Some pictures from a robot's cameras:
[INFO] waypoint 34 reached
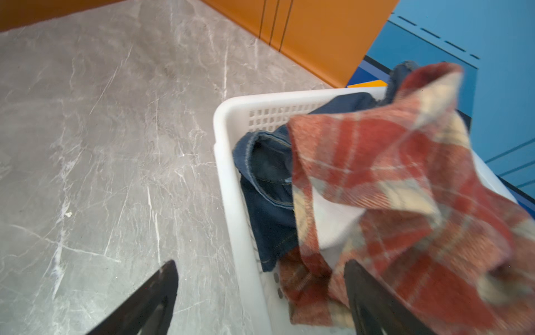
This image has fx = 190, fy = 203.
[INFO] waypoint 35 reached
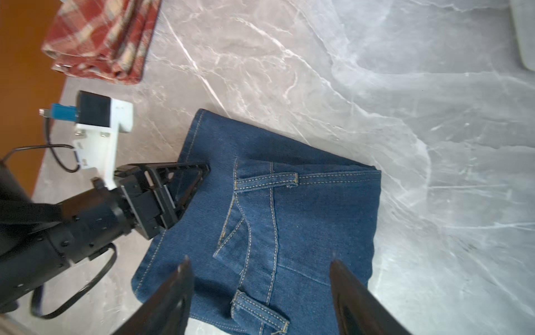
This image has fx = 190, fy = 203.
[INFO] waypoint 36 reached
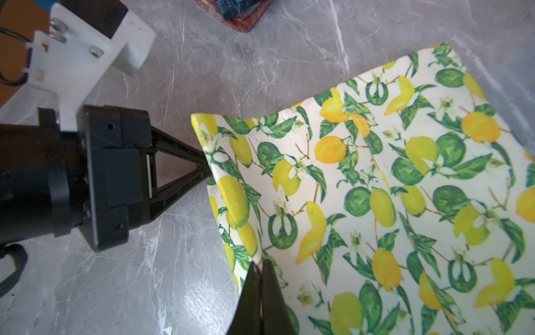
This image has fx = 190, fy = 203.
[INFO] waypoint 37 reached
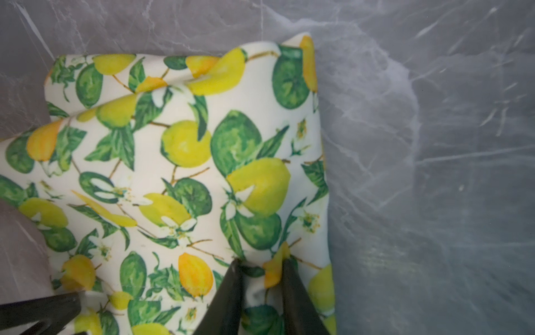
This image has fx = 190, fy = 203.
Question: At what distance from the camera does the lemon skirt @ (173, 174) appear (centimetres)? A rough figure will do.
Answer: Maybe 8 cm.

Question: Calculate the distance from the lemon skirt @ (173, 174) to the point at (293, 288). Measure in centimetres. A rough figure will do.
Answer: About 7 cm apart.

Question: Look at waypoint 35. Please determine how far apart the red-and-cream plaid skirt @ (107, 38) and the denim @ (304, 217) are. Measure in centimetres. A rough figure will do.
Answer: The distance is about 46 cm.

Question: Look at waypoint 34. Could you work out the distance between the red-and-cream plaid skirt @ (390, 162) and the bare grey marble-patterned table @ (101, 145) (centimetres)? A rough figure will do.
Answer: roughly 37 cm

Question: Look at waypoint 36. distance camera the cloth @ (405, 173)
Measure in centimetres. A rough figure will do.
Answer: Depth: 15 cm.

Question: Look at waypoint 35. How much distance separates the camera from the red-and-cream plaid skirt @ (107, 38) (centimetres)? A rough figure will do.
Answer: That's 36 cm.

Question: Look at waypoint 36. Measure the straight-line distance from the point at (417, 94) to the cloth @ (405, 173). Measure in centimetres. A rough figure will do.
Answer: 7 cm

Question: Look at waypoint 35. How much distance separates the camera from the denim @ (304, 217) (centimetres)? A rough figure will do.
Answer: Roughly 22 cm.

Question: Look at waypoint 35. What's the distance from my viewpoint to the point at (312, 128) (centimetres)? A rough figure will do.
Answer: 26 cm.

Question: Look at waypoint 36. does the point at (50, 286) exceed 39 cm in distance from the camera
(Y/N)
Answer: N.

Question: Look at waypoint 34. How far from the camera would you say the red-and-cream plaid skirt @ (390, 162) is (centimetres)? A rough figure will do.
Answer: Approximately 14 cm.

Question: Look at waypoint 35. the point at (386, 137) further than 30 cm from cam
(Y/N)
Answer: N.

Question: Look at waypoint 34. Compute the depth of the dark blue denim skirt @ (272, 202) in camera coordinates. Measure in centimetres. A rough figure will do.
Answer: About 20 cm from the camera.

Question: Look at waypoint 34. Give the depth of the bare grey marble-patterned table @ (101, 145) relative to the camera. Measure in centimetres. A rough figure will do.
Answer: Around 29 cm.

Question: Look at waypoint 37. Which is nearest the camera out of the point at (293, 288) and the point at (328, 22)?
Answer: It looks like the point at (293, 288) is nearer.

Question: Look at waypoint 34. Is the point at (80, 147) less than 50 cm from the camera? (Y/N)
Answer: Y.

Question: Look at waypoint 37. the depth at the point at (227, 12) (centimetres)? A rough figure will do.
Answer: Its depth is about 13 cm.

